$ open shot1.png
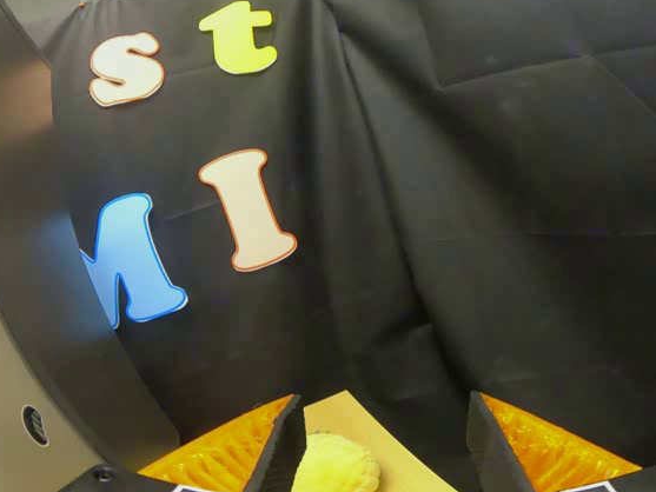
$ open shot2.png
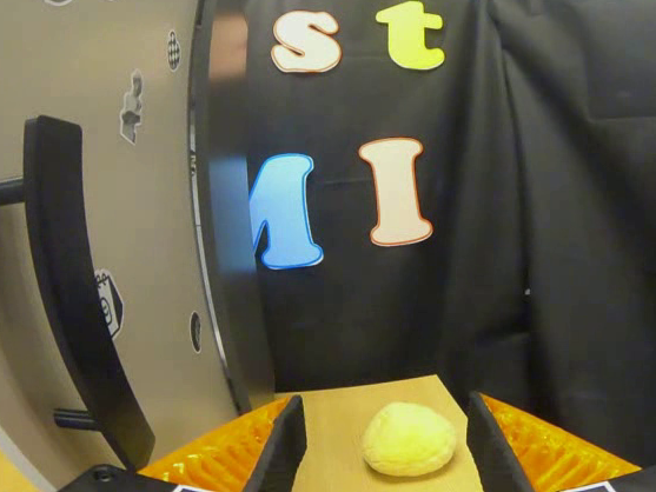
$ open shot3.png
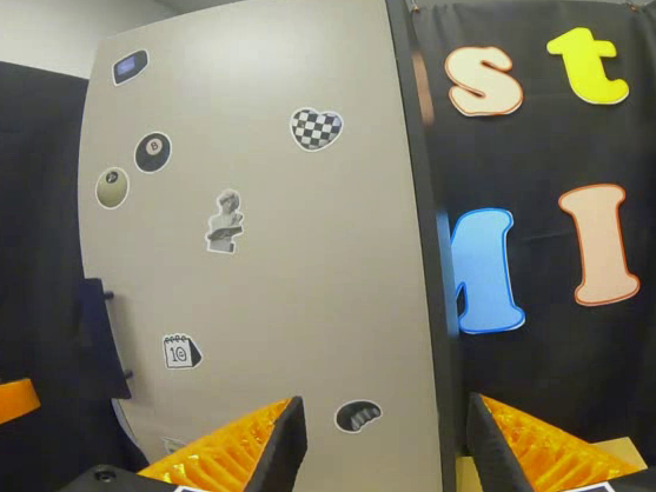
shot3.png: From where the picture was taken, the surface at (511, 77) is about 75 centimeters away.
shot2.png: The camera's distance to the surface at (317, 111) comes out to 87 centimeters.
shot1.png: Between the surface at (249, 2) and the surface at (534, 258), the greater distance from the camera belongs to the surface at (249, 2).
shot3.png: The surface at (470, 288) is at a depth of 73 centimeters.
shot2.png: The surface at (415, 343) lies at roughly 96 centimeters from the camera.
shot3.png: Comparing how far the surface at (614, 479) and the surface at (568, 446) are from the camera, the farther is the surface at (568, 446).
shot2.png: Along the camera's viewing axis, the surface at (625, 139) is 57 centimeters out.
